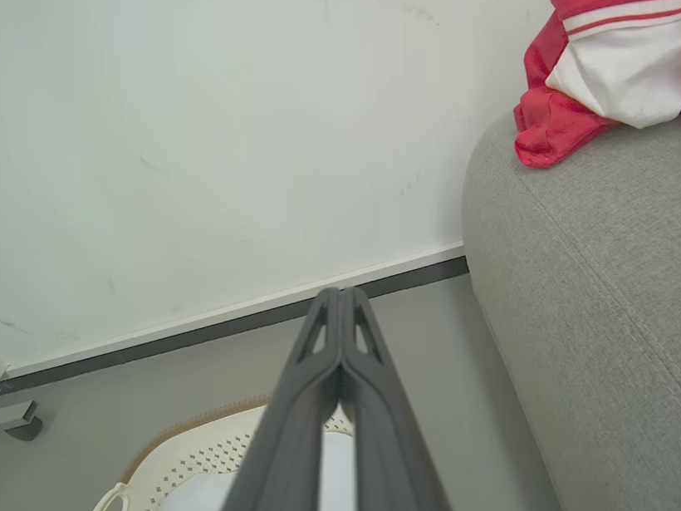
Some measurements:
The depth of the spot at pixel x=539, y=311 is 291 mm.
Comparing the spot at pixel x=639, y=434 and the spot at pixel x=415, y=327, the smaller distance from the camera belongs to the spot at pixel x=639, y=434.
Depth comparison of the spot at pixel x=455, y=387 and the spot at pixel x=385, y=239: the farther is the spot at pixel x=385, y=239.
